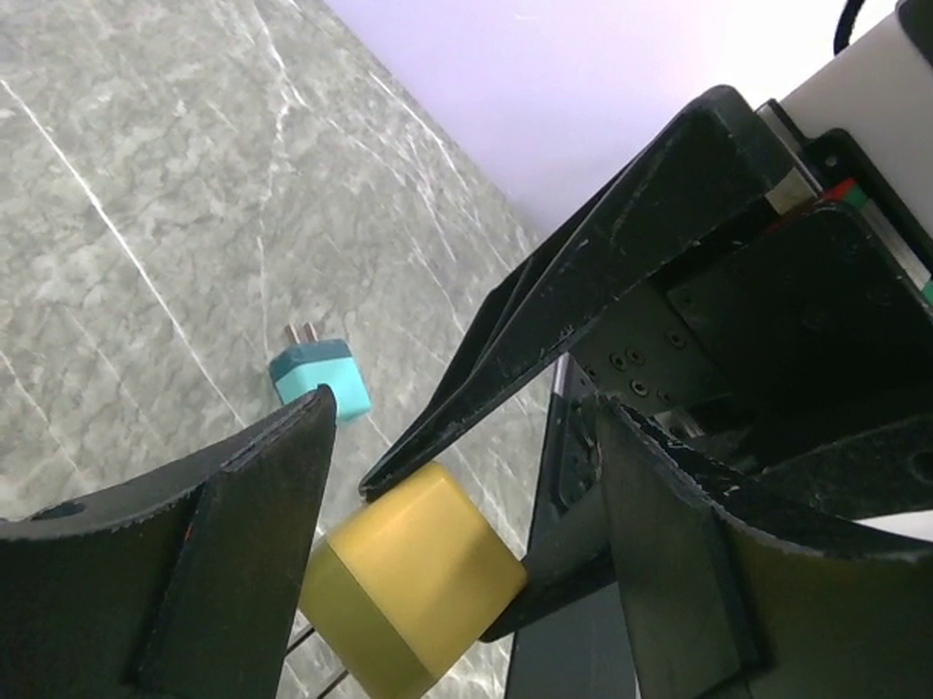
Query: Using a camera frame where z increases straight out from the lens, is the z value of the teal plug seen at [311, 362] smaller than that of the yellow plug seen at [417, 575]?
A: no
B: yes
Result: A
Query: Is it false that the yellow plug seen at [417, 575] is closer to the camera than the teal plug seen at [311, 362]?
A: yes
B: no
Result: B
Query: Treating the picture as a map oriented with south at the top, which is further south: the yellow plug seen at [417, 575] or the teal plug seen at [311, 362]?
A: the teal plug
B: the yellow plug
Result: A
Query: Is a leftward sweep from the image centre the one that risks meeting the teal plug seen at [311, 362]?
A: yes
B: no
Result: A
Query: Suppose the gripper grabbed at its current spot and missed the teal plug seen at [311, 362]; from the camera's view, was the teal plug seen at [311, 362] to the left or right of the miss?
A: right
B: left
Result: B
